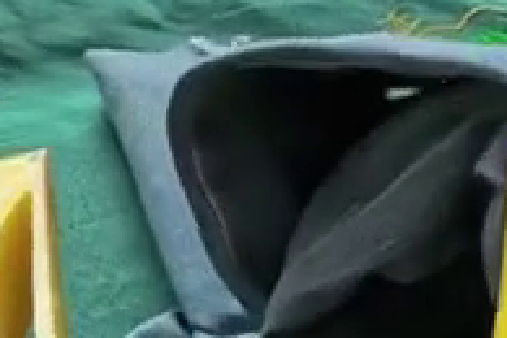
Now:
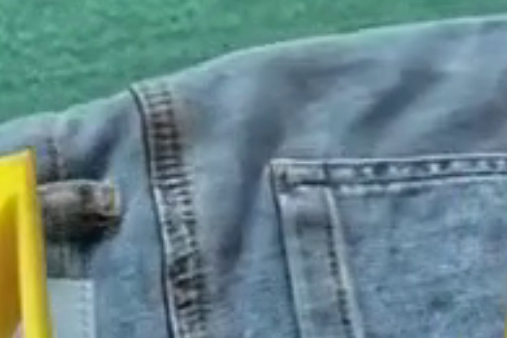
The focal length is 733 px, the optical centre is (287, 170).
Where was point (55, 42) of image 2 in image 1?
out of view
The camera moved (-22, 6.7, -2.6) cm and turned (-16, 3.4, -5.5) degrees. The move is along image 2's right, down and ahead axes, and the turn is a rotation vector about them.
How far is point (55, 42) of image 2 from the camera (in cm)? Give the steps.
Same point in image 1: out of view, so can't triangulate
Depth by eye ≈ 39.8 cm
